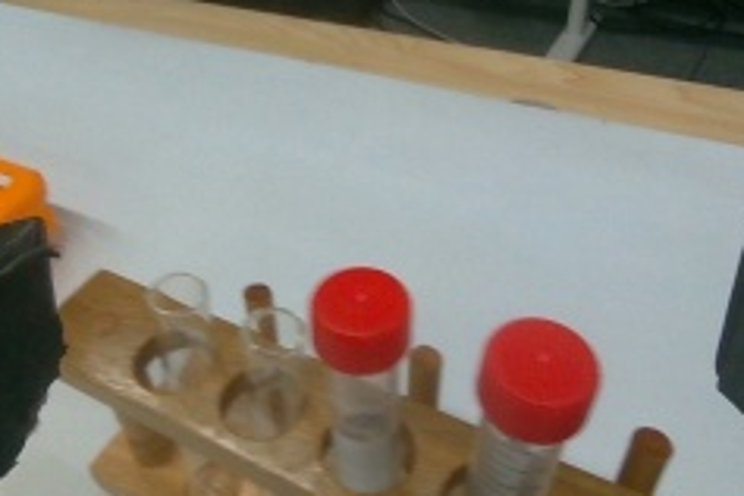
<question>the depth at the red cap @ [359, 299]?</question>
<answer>13.7 centimeters.</answer>
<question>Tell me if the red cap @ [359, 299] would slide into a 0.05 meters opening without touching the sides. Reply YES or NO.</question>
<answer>YES.</answer>
